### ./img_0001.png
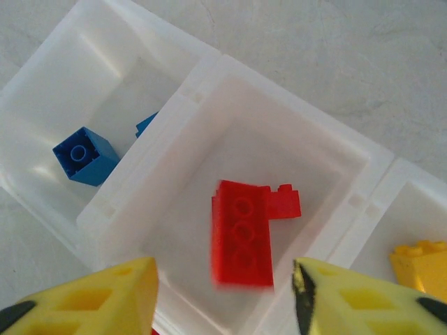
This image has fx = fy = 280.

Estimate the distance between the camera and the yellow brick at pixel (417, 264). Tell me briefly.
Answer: Roughly 0.179 m from the viewpoint.
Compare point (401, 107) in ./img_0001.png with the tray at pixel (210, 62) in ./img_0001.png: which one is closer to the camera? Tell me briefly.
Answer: Looks like the tray at pixel (210, 62) in ./img_0001.png.
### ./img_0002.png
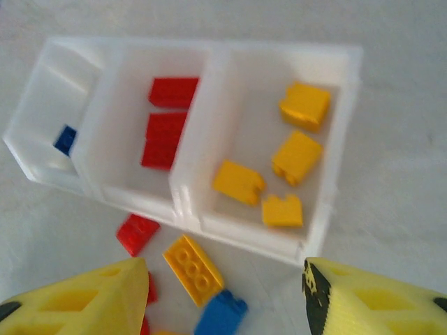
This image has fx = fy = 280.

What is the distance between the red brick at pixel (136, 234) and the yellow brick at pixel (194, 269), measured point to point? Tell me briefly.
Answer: Just about 0.077 m.
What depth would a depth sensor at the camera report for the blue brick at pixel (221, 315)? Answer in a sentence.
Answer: I'd say 0.241 m.
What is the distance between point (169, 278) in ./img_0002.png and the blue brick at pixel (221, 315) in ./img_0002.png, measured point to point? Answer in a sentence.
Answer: I'd say 0.080 m.
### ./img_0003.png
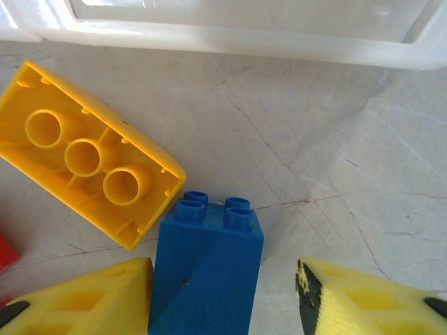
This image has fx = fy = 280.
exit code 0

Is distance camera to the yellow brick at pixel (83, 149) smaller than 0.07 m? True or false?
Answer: False.
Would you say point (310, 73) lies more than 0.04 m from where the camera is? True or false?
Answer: True.
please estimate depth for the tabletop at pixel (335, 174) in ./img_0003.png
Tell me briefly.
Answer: Around 0.110 m.
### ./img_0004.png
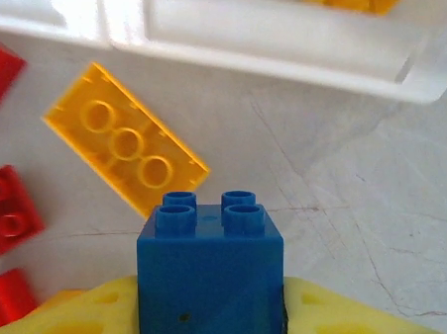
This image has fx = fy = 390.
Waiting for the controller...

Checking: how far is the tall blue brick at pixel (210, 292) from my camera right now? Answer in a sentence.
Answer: I'd say 0.082 m.
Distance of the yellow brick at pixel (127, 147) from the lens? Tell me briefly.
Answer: Roughly 0.153 m.
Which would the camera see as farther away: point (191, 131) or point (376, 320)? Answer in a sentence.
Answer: Point (191, 131) is more distant.
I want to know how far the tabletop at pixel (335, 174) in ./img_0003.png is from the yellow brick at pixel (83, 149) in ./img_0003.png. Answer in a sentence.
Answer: My estimate is 0.094 m.
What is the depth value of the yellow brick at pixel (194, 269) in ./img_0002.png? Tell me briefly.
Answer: Roughly 0.271 m from the viewpoint.
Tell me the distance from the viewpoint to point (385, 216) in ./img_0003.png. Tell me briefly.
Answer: Looks like 0.111 m.
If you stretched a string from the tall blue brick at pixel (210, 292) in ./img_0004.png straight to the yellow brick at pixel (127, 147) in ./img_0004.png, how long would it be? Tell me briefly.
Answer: Best guess: 0.087 m.
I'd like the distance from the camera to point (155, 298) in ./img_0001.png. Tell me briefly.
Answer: Approximately 0.092 m.
